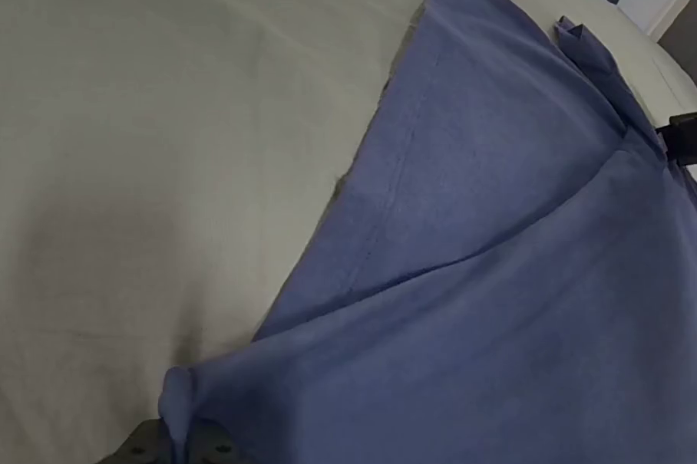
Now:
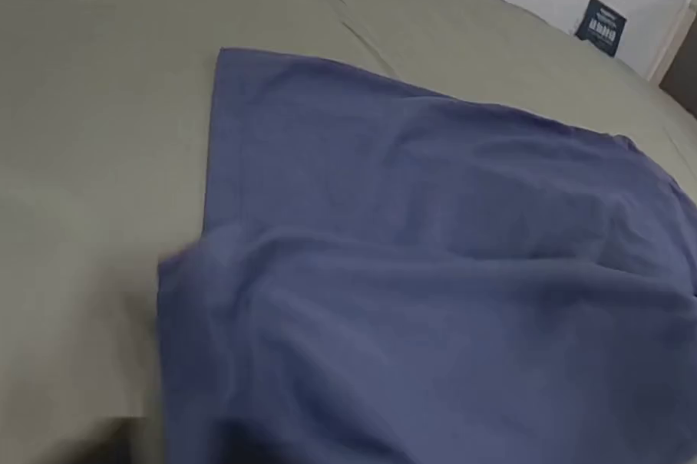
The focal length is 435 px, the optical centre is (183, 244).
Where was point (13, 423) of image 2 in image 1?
[83, 121]
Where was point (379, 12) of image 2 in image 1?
out of view
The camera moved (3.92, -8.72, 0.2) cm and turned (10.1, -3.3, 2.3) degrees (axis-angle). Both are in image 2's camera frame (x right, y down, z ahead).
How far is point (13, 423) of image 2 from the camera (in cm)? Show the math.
Same point in image 1: (83, 121)
Lens distortion: too large to triangulate
Depth by eye ≈ 15.5 cm
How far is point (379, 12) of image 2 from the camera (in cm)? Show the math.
Same point in image 1: out of view, so can't triangulate
Depth by eye ≈ 45.7 cm
